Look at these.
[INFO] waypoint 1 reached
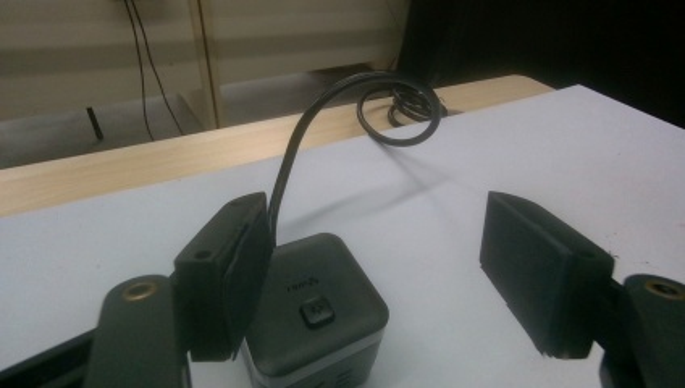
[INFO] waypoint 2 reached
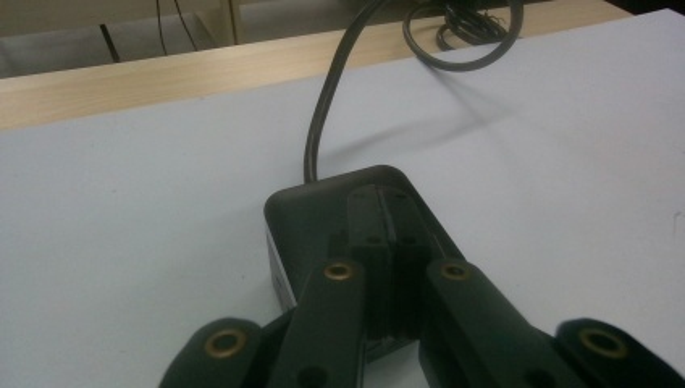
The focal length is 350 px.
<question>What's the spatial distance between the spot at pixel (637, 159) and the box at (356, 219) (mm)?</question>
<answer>276 mm</answer>
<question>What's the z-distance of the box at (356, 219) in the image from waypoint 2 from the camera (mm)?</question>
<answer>87 mm</answer>
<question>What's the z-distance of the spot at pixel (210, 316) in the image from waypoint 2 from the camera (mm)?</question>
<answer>158 mm</answer>
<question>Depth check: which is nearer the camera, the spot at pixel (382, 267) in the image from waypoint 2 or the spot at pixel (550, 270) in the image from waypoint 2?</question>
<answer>The spot at pixel (382, 267) in the image from waypoint 2</answer>
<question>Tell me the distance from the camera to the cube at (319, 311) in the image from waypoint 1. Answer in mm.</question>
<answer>145 mm</answer>
